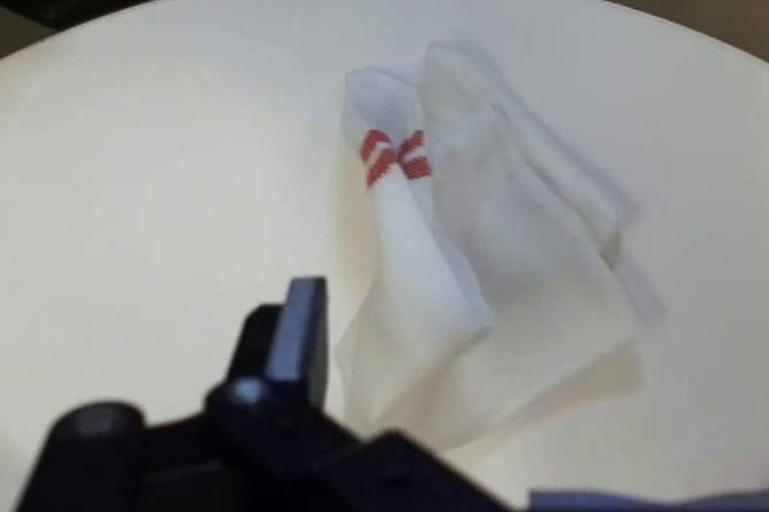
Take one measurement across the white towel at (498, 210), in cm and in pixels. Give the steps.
Actual size ≈ 19.1 cm
Edges: (491, 429), (503, 79)
Size in the image = √((503 − 491)² + (429 − 79)²) = 350 px
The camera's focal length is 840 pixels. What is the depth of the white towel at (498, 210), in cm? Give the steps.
Depth = focal length × actual size ÷ size in the image = 840 × 19.1 ÷ 350 = 45.8 cm
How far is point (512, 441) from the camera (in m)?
0.46
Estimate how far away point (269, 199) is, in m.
0.46
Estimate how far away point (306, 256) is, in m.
0.46
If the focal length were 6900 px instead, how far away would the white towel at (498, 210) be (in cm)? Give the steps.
Depth = focal length × actual size ÷ size in the image = 6900 × 19.1 ÷ 350 = 376.5 cm
